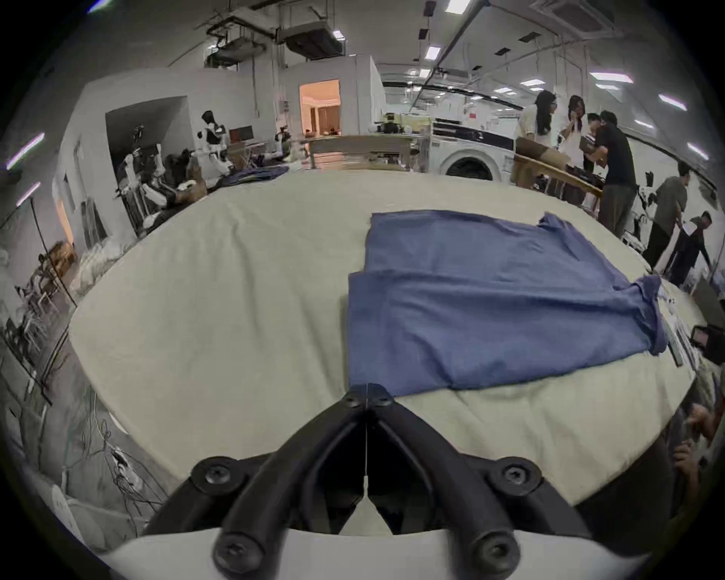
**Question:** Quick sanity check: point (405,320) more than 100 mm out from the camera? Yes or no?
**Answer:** Yes.

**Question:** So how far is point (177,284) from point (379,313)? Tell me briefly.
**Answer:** Looks like 322 mm.

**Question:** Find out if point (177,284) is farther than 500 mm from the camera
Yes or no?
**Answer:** No.

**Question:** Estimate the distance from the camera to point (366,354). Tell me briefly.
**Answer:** Looks like 187 mm.

